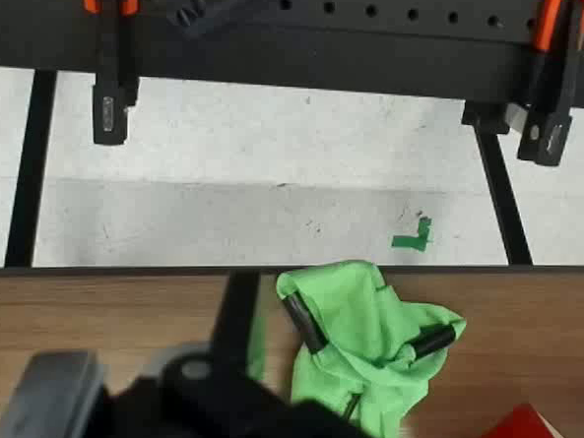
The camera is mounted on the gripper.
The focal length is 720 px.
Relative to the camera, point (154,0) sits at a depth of 42 cm.
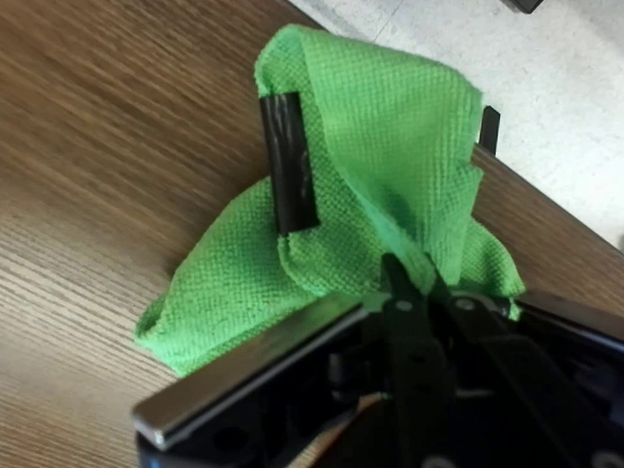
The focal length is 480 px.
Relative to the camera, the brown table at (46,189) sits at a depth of 20 cm.
